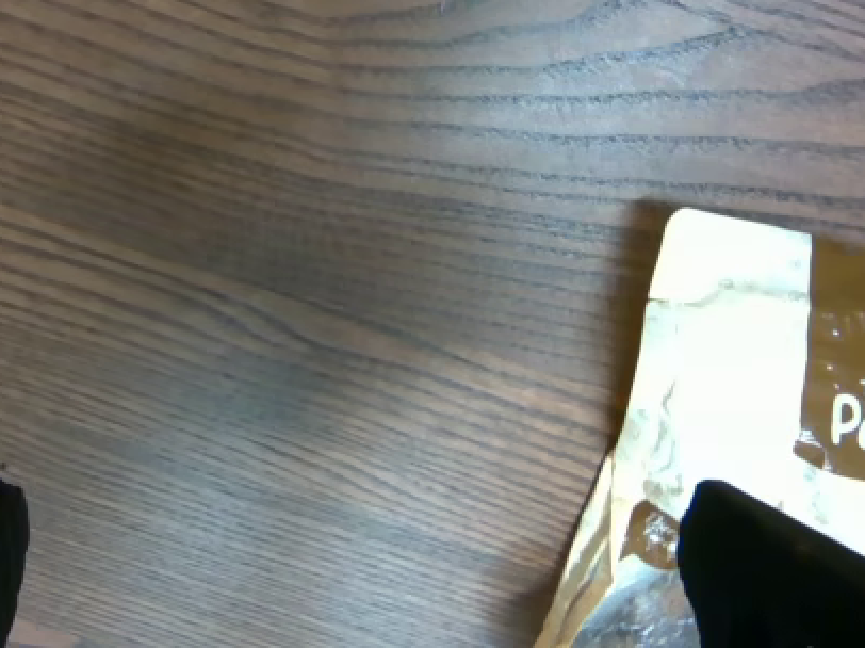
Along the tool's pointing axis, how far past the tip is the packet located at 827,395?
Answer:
About 9.6 cm.
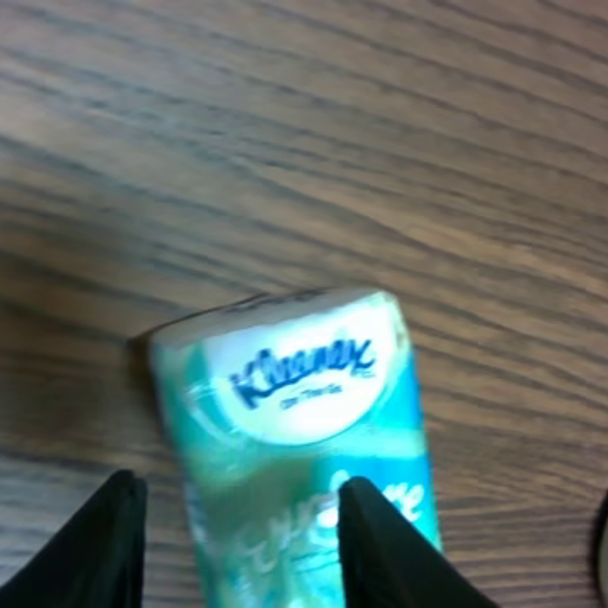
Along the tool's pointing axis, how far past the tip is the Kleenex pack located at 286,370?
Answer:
About 1.5 cm.
